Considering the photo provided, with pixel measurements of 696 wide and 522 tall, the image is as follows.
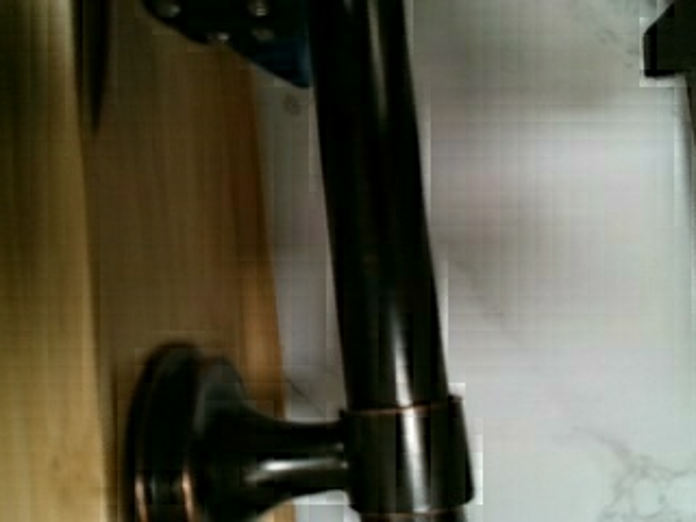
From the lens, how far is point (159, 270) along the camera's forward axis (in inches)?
5.31

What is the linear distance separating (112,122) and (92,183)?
1.8 cm

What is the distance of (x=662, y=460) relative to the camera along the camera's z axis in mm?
208

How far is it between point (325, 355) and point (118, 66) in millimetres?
123

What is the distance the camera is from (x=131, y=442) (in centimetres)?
11.1

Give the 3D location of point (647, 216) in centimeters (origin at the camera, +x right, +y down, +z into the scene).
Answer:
(9.5, -1.4, 21.4)

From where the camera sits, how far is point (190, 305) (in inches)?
5.97

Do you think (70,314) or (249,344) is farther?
(249,344)

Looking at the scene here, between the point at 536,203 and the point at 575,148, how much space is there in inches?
0.86

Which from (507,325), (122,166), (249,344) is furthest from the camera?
(507,325)

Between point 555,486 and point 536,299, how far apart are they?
5.8 cm

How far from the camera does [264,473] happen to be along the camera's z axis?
127 mm

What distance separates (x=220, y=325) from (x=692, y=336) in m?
0.14

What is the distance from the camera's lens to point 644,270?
213 millimetres

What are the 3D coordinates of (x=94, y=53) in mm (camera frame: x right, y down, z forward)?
(-41, -34, 109)

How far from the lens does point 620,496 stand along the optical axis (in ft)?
0.69

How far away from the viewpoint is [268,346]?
20.9 cm

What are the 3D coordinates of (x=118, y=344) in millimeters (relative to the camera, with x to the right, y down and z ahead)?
(-37, 14, 109)

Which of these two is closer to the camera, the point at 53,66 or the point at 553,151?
the point at 53,66

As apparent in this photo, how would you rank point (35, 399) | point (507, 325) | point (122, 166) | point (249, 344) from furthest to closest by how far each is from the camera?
point (507, 325) > point (249, 344) > point (122, 166) > point (35, 399)

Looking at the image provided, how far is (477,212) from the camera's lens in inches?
8.74

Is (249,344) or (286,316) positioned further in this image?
(286,316)

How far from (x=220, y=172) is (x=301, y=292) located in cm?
5.5
